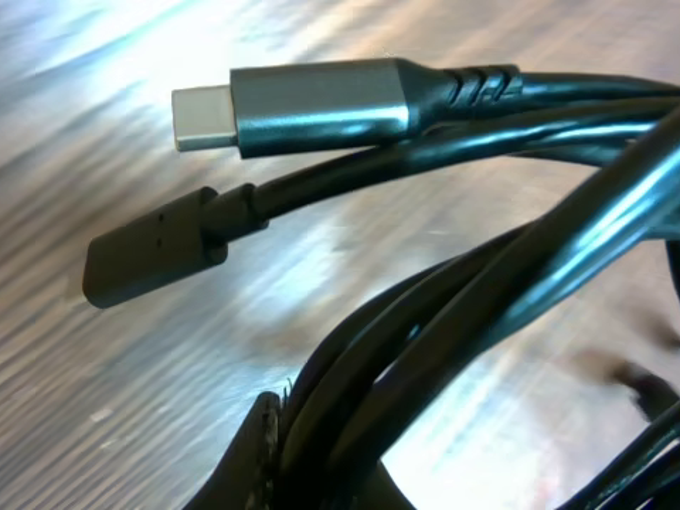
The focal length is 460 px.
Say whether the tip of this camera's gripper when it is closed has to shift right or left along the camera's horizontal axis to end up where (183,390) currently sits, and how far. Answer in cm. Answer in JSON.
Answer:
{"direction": "left", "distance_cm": 4.3}

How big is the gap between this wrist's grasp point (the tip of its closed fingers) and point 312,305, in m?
0.064

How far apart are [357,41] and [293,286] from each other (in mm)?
80

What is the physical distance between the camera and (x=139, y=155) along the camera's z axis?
127 millimetres

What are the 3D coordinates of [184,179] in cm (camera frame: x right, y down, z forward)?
(-4.6, -2.2, 13.3)

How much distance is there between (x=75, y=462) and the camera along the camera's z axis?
0.450 ft

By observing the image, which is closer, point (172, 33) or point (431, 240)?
point (172, 33)

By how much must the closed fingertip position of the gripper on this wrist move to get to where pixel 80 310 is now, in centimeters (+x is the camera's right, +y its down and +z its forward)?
(-6.8, -1.8, 3.4)

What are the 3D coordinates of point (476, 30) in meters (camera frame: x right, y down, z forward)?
(0.046, -0.076, 0.159)

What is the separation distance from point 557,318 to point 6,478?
0.210 m

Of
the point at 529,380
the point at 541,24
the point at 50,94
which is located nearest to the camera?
the point at 50,94

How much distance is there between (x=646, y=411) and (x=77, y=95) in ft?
0.928

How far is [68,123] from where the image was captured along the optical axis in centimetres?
11.8

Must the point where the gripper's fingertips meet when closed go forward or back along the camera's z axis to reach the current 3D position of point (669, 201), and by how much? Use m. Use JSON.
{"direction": "back", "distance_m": 0.041}

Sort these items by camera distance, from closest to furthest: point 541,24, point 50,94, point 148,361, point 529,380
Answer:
point 50,94 → point 148,361 → point 541,24 → point 529,380

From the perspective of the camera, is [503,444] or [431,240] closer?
[431,240]

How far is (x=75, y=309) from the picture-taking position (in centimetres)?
12.8

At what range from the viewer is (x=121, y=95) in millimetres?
122

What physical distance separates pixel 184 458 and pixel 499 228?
0.140 m

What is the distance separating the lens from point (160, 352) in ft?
0.460

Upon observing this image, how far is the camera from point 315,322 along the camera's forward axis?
0.520 ft

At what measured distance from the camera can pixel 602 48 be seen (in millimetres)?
181

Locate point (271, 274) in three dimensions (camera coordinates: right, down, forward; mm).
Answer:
(-23, 6, 149)

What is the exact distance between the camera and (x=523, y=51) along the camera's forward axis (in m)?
0.168

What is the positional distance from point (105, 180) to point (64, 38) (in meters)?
0.037

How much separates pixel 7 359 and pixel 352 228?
11.1 cm

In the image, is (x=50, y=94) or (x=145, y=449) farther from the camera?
(x=145, y=449)
